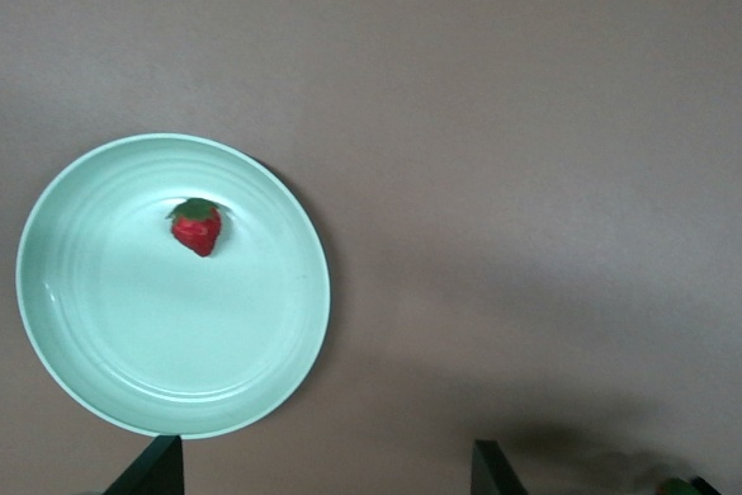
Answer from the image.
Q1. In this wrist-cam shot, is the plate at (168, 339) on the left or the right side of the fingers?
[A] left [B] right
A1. [A] left

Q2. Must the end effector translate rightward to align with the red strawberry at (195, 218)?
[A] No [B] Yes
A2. [A] No

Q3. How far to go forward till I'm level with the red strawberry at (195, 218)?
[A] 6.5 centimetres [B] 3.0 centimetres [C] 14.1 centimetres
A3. [C] 14.1 centimetres

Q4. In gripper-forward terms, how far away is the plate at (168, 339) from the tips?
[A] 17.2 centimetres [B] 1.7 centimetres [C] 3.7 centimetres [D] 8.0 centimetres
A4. [A] 17.2 centimetres

